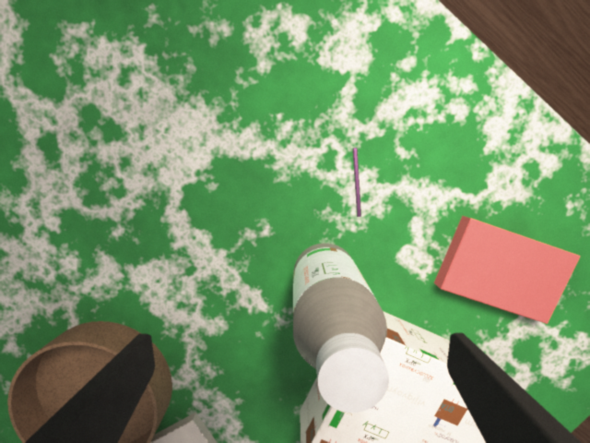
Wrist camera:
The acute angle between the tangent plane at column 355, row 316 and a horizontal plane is 66 degrees.
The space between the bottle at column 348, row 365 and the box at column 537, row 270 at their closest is 0.07m.
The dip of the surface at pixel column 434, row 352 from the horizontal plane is 90 degrees.
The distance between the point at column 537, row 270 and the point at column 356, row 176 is 0.16m.
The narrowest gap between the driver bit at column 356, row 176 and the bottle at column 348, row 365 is 0.03m.
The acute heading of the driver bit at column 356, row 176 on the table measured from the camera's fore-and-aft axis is 5 degrees.
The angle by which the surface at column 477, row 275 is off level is 0 degrees.
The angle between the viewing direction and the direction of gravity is 10 degrees.
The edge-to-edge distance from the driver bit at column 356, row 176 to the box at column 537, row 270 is 0.08m.
